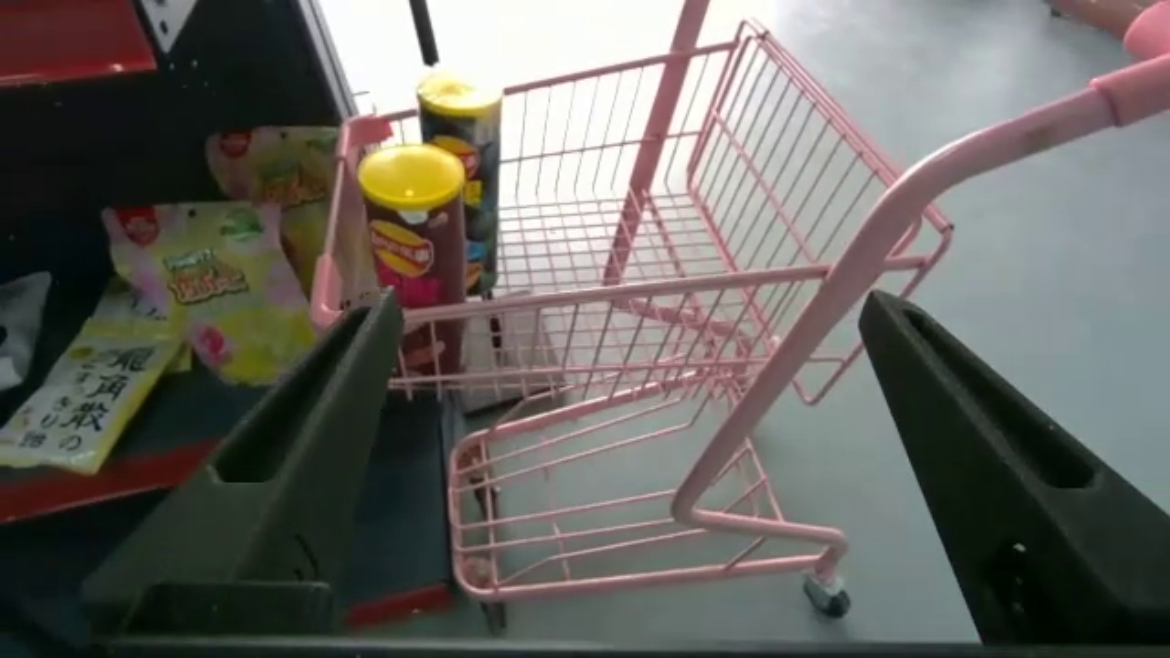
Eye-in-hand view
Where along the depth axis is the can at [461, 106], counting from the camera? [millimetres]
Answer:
468 millimetres.
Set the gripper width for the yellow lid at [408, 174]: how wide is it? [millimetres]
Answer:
66 millimetres.
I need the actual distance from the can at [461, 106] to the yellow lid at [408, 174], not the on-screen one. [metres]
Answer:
0.109 metres.
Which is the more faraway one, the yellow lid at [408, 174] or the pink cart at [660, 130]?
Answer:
The pink cart.
